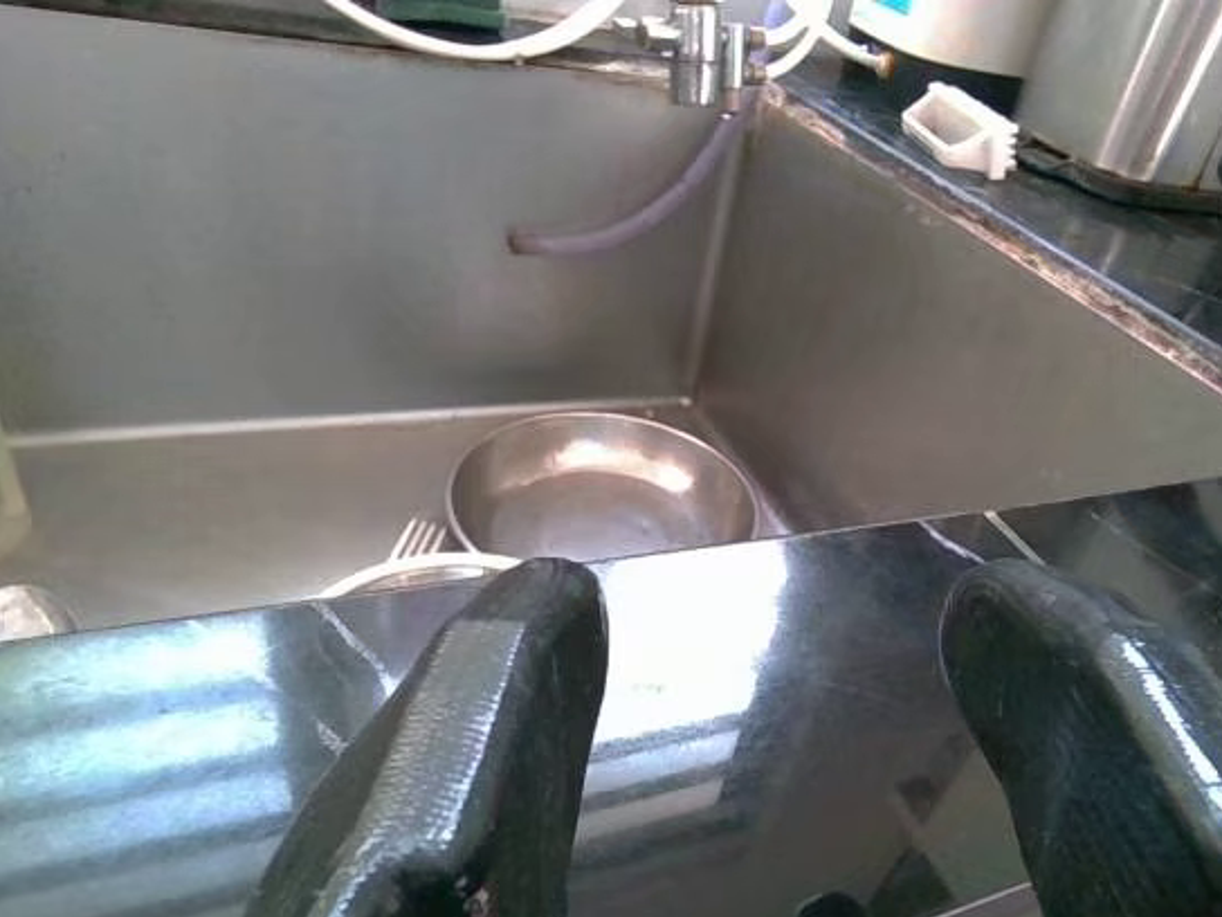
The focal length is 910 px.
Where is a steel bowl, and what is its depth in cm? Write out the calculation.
Location: (567, 484)
Edge pixels: (450, 486), (749, 486)
Size in pixels = 749 - 450 = 299 px
Physical size ≈ 17.2 cm
Depth = focal length * physical size / size in pixels = 910 * 17.2 / 299 = 52.3 cm
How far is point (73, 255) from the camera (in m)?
0.441
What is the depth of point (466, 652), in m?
0.072
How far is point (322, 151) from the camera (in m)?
0.461
